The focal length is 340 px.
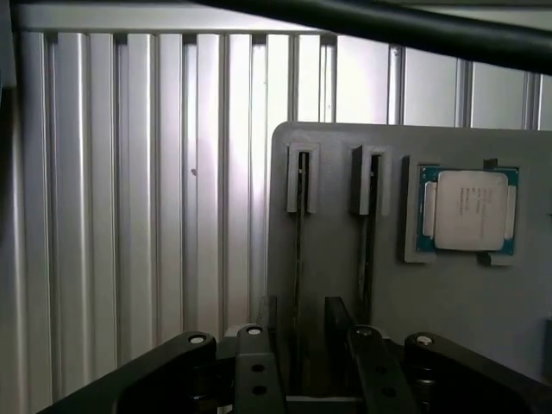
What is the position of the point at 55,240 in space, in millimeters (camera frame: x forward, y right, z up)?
(201, -132, -18)

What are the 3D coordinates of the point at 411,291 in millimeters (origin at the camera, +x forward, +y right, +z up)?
(194, 78, -46)

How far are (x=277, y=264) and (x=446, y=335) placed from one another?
0.106 m

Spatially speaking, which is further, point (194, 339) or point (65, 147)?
point (65, 147)

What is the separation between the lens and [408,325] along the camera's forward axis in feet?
0.639

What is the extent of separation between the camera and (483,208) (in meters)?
0.178

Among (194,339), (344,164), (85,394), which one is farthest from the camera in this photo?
(344,164)

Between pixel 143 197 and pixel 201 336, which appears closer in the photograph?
pixel 201 336

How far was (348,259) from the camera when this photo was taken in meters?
0.193

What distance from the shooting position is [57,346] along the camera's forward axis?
8.05 inches

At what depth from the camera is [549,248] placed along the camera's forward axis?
0.631 ft

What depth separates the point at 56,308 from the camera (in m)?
0.203

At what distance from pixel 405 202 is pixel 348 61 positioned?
87 mm

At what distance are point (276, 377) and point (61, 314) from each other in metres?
0.179

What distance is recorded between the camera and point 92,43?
0.195m

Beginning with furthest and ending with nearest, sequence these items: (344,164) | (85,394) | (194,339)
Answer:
1. (344,164)
2. (194,339)
3. (85,394)

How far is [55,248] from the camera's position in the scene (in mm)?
202

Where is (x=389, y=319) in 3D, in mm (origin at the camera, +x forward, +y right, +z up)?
(195, 66, -63)

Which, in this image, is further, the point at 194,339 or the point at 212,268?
the point at 212,268

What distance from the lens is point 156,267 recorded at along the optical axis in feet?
0.664

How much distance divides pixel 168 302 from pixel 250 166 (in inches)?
3.75

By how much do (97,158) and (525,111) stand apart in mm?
253

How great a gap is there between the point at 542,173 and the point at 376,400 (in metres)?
0.186
